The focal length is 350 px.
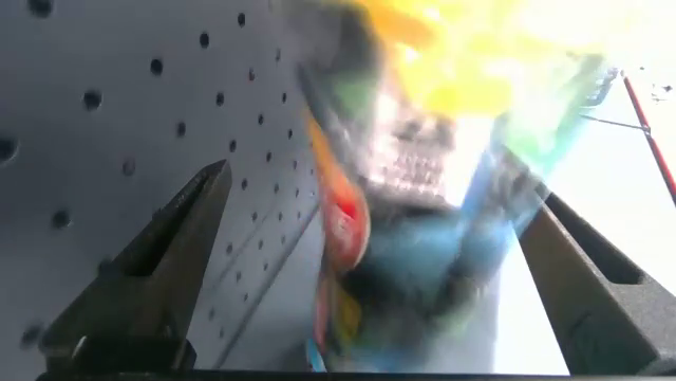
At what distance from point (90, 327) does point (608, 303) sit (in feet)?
0.352

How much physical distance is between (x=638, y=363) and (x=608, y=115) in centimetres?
48.4

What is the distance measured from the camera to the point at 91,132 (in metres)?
0.093

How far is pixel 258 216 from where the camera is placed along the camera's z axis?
18.9cm

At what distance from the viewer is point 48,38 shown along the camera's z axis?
0.257ft

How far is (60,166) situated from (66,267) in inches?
1.15

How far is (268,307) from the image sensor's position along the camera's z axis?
215 mm

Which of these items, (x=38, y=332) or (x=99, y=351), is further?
(x=38, y=332)

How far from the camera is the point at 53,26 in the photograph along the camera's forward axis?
0.079 meters

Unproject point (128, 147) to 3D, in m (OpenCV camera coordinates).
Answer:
(-0.064, -0.014, 0.105)

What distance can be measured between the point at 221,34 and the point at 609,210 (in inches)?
13.66

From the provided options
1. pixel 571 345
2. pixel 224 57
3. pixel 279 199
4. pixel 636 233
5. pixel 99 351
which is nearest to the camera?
pixel 99 351

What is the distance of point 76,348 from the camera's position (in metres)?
0.062

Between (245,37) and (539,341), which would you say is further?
(539,341)

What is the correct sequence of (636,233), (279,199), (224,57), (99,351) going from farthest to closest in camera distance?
1. (636,233)
2. (279,199)
3. (224,57)
4. (99,351)

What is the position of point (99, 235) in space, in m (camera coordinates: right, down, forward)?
(-0.072, 0.012, 0.103)

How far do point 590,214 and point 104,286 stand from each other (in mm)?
358

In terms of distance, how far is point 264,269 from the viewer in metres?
0.214

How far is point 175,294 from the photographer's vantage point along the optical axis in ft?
0.282

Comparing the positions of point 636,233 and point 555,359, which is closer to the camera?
point 555,359

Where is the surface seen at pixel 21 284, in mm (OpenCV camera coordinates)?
(-80, 22, 87)

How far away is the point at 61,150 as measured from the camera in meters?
0.087

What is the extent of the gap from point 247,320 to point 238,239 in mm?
61
